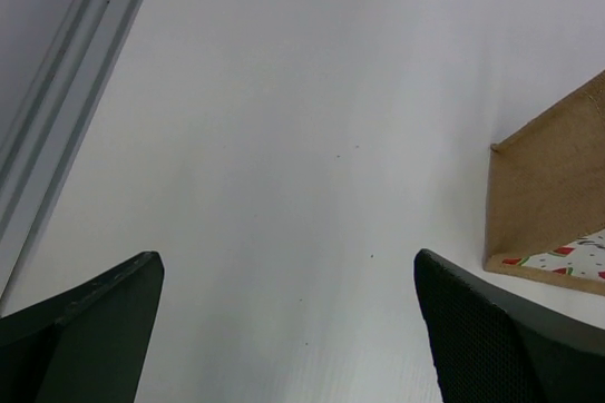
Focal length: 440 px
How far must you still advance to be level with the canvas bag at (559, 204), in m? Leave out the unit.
0.147
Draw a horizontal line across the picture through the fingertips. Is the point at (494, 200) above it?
yes
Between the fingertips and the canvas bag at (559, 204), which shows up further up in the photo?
the canvas bag at (559, 204)
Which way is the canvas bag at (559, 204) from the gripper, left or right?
right
